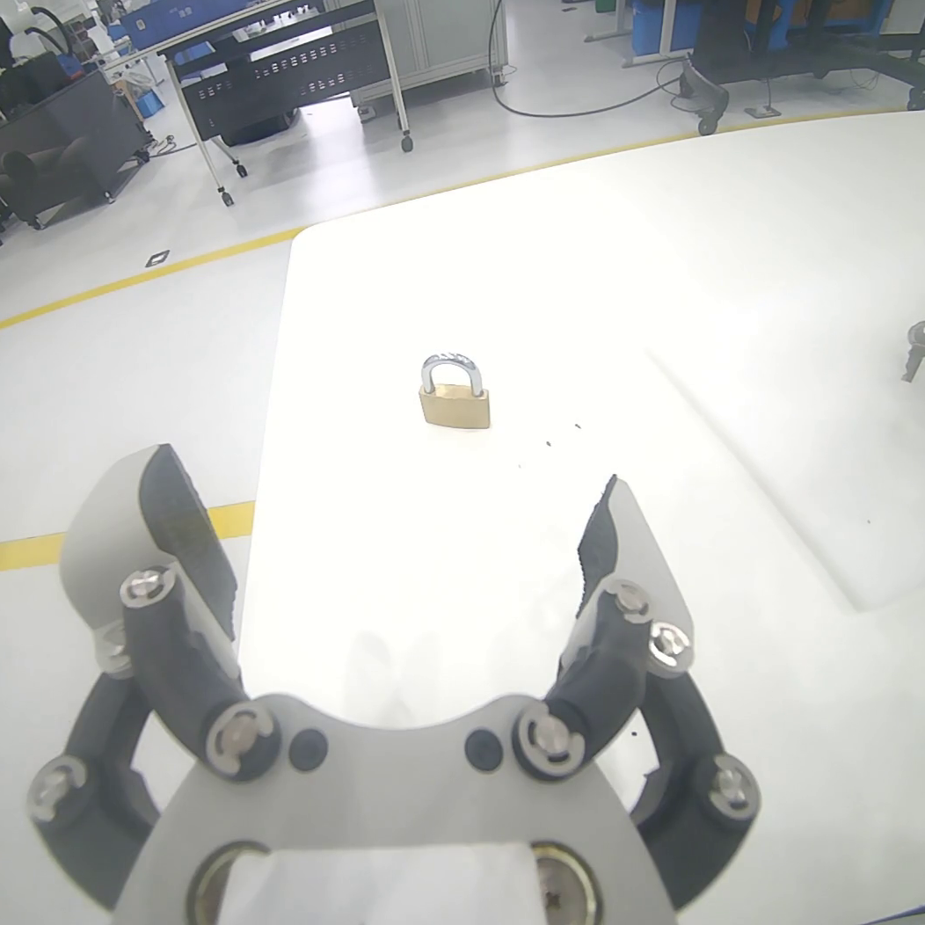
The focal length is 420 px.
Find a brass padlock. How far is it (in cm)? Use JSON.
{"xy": [449, 404], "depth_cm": 27.3}
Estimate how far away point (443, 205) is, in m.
0.439
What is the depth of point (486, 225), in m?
0.405
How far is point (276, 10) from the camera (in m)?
1.608
